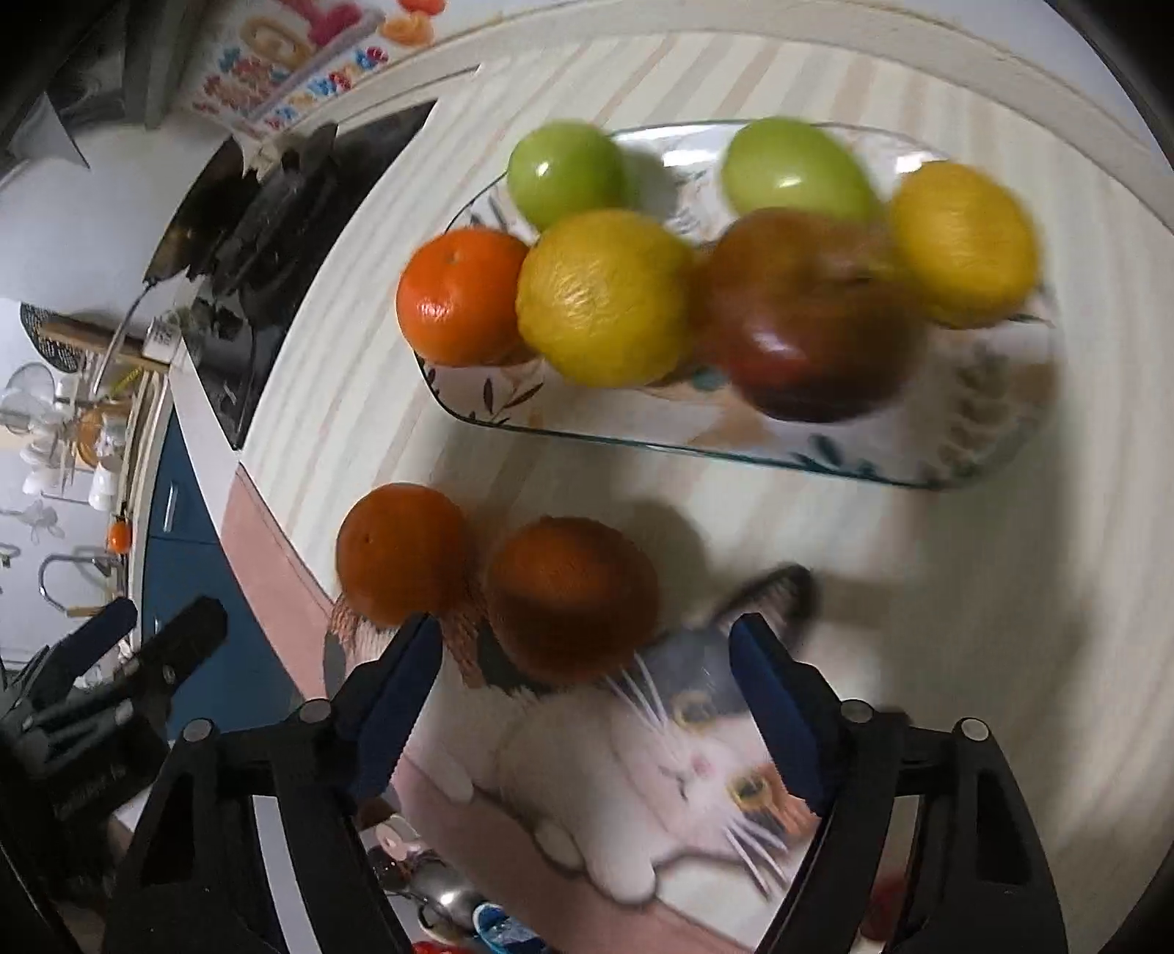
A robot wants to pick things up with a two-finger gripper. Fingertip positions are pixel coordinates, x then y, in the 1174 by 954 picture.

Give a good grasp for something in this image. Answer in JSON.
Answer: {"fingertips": [[569, 493], [606, 704]]}

